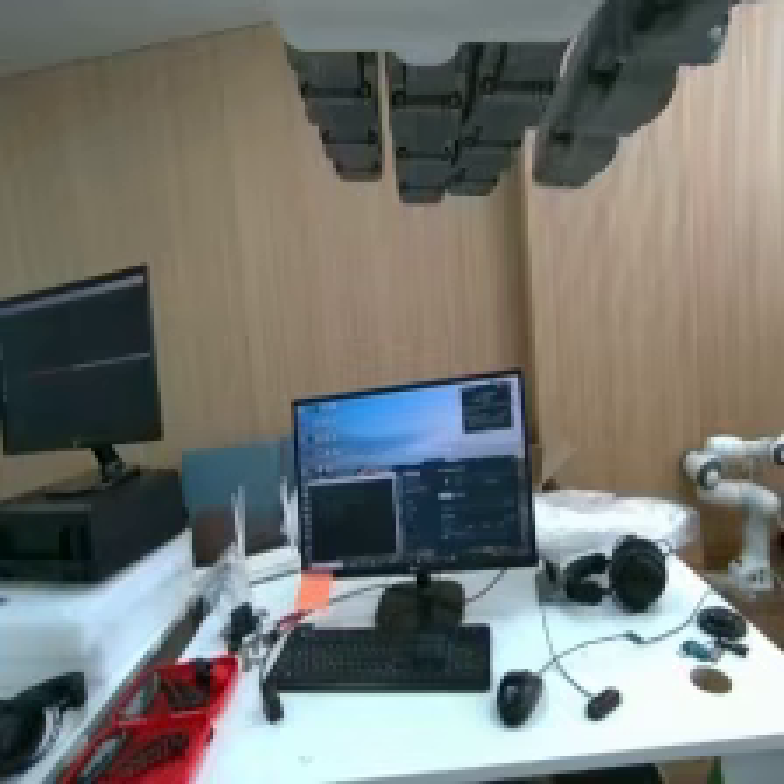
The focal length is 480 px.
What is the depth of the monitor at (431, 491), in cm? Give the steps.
Physical size ≈ 53.5 cm
Opposite edges: (298, 502), (528, 484)
Apparent size = √((528 - 298)² + (502 - 484)²) = 231 px
Depth = focal length · physical size / apparent size = 480 · 53.5 / 231 = 111.2 cm
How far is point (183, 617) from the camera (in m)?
1.302
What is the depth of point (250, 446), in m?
2.634
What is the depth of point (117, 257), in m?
2.844
